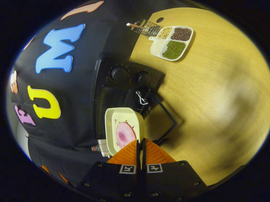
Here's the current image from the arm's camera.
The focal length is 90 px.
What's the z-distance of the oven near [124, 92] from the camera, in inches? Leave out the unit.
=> 9.8
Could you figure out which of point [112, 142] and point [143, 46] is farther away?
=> point [143, 46]
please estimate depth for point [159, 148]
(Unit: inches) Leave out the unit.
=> 4.0
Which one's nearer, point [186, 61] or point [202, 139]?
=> point [202, 139]
